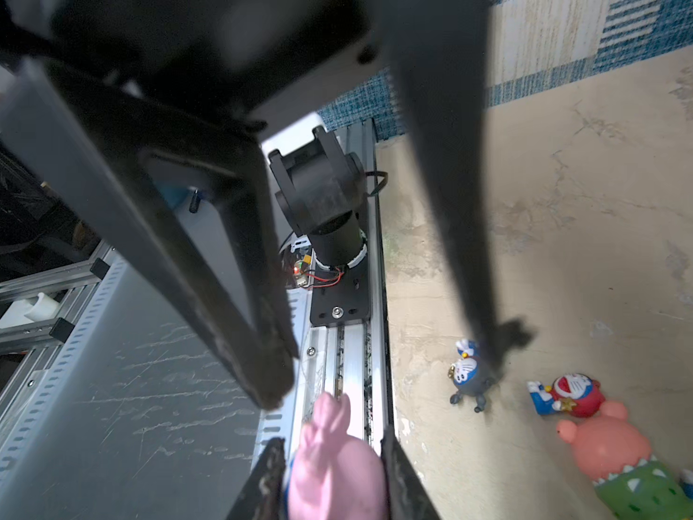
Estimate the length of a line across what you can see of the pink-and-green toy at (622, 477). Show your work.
Real span ≈ 3.9 cm
Edges: (598, 496), (653, 455)
Span in pixels = √((653 - 598)² + (496 - 455)²) = 69 px
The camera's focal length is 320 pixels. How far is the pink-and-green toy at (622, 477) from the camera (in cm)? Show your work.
Depth = focal length × real span / span in pixels = 320 × 3.9 / 69 = 18.1 cm
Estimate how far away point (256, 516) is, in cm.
6.5
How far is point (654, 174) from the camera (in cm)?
33.4
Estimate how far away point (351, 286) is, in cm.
37.5
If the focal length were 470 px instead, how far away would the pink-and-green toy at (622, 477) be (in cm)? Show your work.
Depth = focal length × real span / span in pixels = 470 × 3.9 / 69 = 26.6 cm
